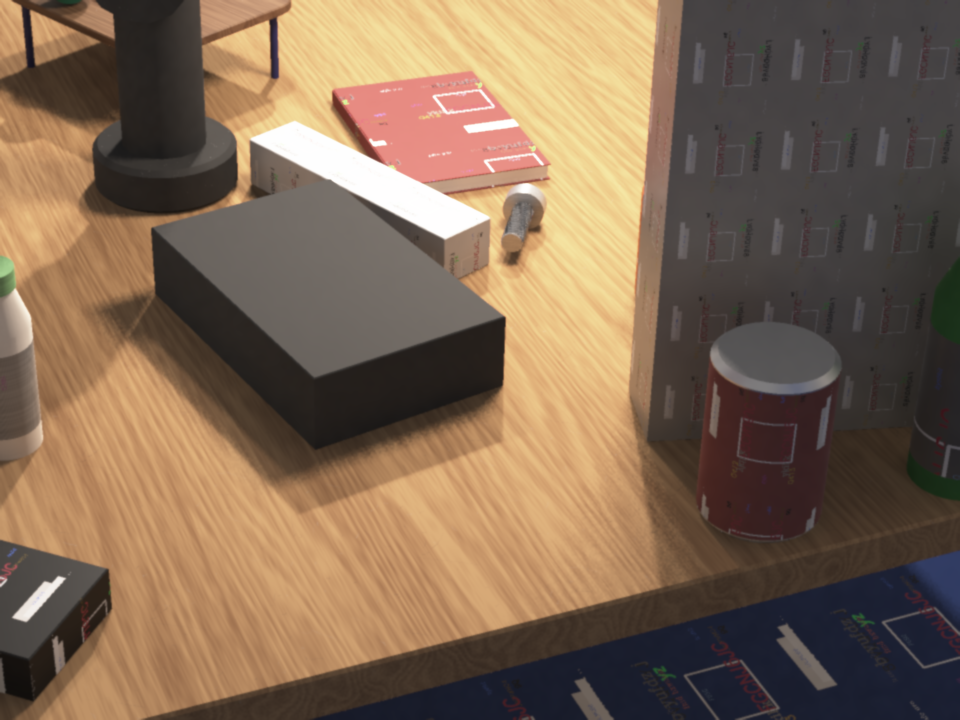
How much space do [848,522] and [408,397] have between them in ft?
0.920

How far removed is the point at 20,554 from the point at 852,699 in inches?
44.35

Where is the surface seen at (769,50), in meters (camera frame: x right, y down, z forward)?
(0.161, -0.172, 1.182)

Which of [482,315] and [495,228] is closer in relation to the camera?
[482,315]

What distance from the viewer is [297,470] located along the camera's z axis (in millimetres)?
1280

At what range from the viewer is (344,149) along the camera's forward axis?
61.38 inches

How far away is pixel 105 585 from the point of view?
115.0 centimetres

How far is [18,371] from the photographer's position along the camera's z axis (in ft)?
4.113

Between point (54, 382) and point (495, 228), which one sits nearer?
point (54, 382)

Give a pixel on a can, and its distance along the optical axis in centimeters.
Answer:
(767, 431), 118.5 centimeters

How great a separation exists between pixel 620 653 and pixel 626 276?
72.7 centimetres

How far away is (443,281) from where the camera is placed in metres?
1.371

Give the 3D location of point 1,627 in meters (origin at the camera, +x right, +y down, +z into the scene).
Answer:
(-0.249, 0.139, 1.104)

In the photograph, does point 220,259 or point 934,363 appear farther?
point 220,259

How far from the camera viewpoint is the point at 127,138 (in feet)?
5.080

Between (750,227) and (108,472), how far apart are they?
409 mm

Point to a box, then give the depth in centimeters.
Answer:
[376, 190], 150.6 centimeters

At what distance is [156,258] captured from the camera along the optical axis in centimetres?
142.9

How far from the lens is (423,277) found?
137.5 cm
